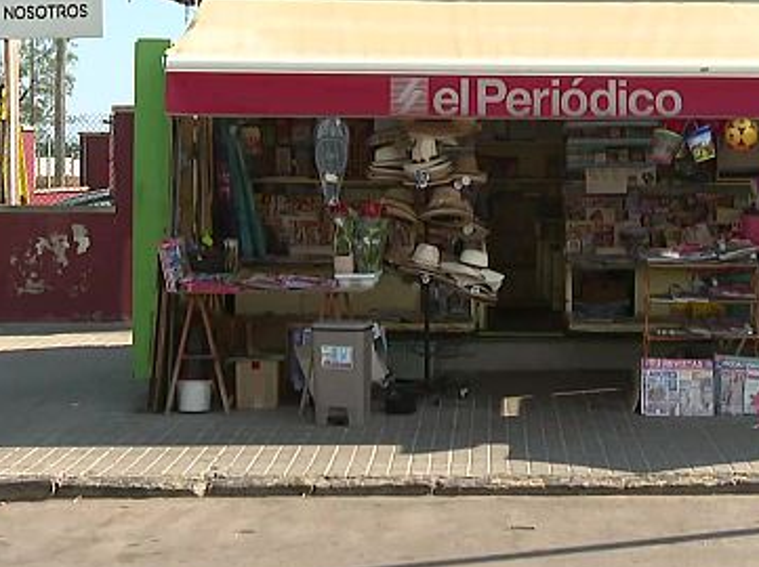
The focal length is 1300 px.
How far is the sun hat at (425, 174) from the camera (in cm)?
984.4
